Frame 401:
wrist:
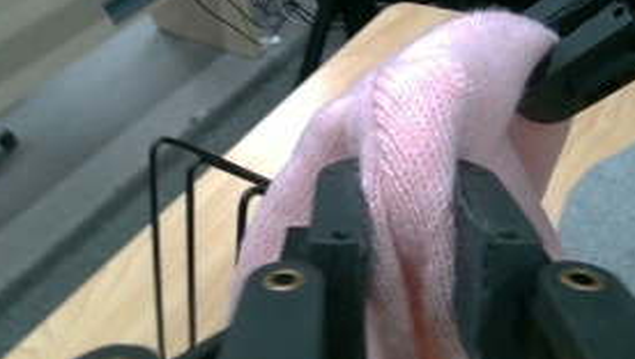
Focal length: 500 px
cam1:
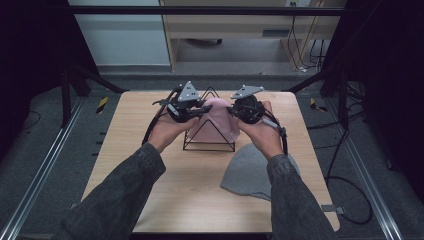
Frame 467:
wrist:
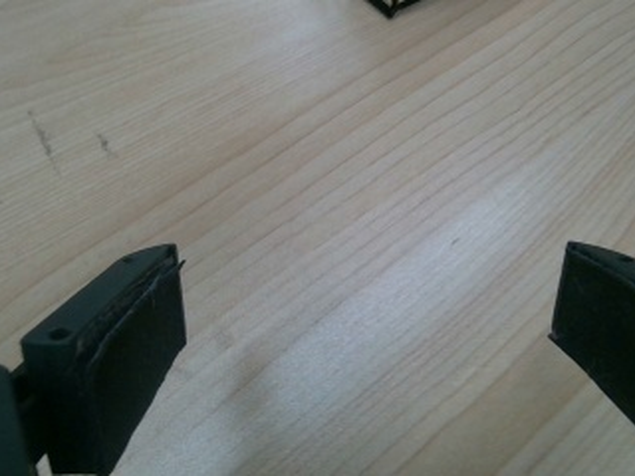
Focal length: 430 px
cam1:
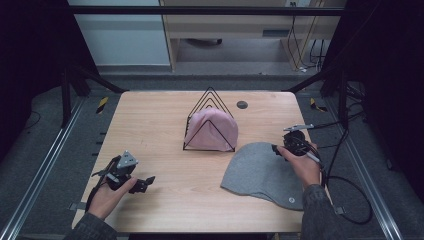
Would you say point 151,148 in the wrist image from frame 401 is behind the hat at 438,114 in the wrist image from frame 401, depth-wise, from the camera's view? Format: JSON {"answer": true}
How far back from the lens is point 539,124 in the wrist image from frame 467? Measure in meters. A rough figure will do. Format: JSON {"answer_m": 0.18}
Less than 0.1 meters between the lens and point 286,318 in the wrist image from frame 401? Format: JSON {"answer": true}
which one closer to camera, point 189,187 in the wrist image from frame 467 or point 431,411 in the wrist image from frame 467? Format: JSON {"answer": "point 431,411 in the wrist image from frame 467"}
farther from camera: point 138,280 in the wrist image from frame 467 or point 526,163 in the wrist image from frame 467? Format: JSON {"answer": "point 526,163 in the wrist image from frame 467"}
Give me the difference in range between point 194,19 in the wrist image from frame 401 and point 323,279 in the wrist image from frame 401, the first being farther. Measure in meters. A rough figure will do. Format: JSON {"answer_m": 1.67}
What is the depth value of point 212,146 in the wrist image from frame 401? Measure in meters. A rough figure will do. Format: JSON {"answer_m": 1.43}
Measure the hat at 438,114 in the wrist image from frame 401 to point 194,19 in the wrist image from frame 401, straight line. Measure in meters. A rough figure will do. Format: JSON {"answer_m": 1.79}
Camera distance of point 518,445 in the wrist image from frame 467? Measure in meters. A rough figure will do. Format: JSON {"answer_m": 0.12}
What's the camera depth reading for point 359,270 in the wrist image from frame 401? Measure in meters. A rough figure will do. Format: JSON {"answer_m": 0.08}
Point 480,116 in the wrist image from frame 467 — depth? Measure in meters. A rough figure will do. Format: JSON {"answer_m": 0.18}
